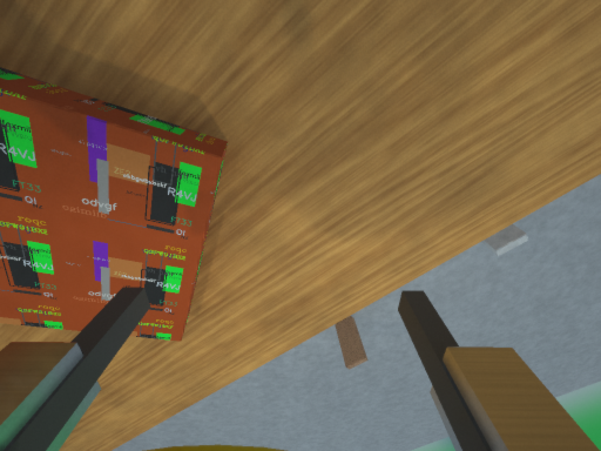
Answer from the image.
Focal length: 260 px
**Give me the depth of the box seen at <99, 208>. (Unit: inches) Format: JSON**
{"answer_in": 5.6}

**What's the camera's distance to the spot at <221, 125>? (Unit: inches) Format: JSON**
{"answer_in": 6.0}

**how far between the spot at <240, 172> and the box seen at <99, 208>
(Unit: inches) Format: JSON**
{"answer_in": 3.2}

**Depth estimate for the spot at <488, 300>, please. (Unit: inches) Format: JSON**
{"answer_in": 67.9}

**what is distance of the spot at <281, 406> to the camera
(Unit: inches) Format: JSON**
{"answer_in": 89.1}

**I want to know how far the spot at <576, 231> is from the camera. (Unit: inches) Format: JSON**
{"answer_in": 57.2}

